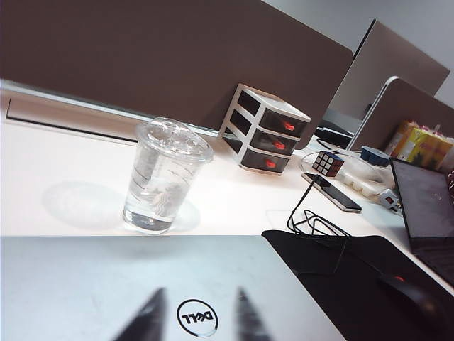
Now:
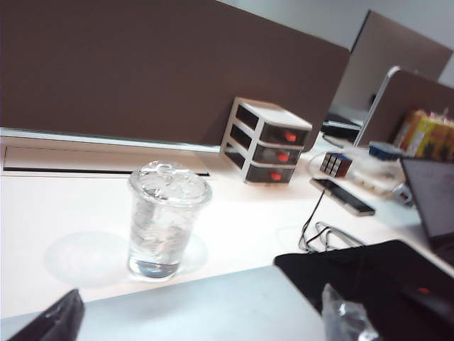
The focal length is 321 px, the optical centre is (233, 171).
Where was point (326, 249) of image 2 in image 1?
[312, 233]
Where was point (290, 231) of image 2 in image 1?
[278, 214]
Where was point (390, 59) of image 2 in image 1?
[389, 71]
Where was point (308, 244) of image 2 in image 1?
[296, 226]
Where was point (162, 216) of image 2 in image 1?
[164, 165]
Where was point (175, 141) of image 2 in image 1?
[176, 119]
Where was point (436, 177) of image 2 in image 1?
[422, 183]
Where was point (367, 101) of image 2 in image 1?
[362, 111]
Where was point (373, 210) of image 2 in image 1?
[359, 208]
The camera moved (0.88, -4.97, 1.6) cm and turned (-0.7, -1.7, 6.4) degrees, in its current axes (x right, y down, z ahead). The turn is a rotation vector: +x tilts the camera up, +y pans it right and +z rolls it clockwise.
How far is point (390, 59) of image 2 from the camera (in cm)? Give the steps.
Same point in image 1: (389, 71)
Lens distortion: small
With the camera's turn undone = (389, 71) rotated by (0.7, 1.7, -6.4) degrees = (389, 48)
Shift in y = 48 - 59 = -11 px
Pixels from centre = 48 - 171 = -123 px
Depth = (focal length * move down - pixels from centre * move ahead) / shift = (321 * (-4.97) - (-123) * 1.6) / (-11) = (-1595.37 - (-196.8)) / (-11) = -1398.57 / (-11) = 127.1 cm
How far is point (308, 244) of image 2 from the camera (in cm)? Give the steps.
Same point in image 1: (296, 226)
Lens distortion: small
With the camera's turn undone = (296, 226) rotated by (0.7, 1.7, -6.4) degrees = (311, 214)
Shift in y = 214 - 244 = -30 px
Pixels from centre = 214 - 171 = 43 px
Depth = (focal length * move down - pixels from centre * move ahead) / shift = (321 * (-4.97) - 43 * 1.6) / (-30) = (-1595.37 - 68.8) / (-30) = -1664.17 / (-30) = 55.5 cm
